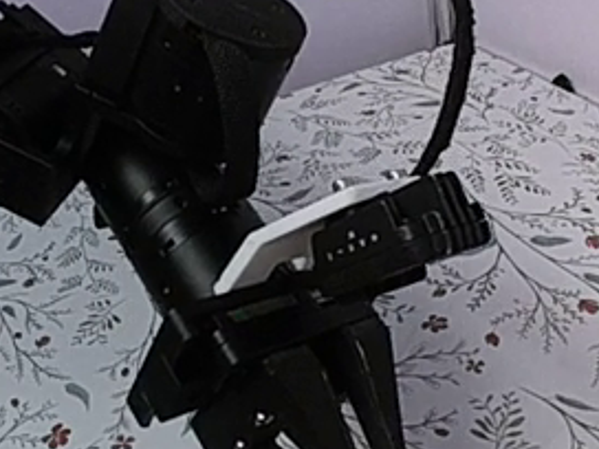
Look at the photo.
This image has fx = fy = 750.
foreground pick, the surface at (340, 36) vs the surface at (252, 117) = the surface at (252, 117)
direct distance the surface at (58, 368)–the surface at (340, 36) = 54 centimetres
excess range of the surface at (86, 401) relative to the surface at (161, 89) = 18 centimetres
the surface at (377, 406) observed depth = 26 centimetres
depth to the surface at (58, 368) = 48 centimetres
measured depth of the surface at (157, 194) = 30 centimetres
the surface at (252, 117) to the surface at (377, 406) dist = 12 centimetres
